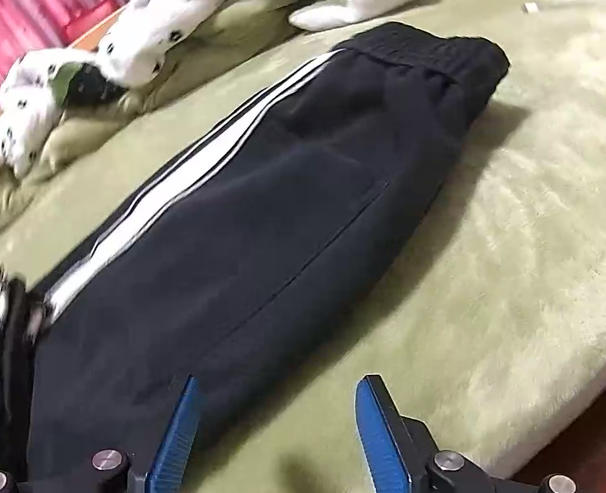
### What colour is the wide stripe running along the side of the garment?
White

### What's the range from the camera to pixel (411, 17), in inches? Return JSON.
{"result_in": 19.1}

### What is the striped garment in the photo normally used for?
Wearing on the legs

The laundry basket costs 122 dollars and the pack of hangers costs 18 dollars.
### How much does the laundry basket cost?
The laundry basket costs 122 dollars.

### I'd like the distance from the camera to the pants at (258, 204). Use inches. Return JSON.
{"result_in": 9.3}

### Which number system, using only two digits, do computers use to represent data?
Computers use the binary number system.

### How far would I have to move to get from pixel (351, 287) to the pants at (258, 204) in a straight line, in inches? Return JSON.
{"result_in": 3.6}

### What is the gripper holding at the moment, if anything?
The gripper is not holding anything.

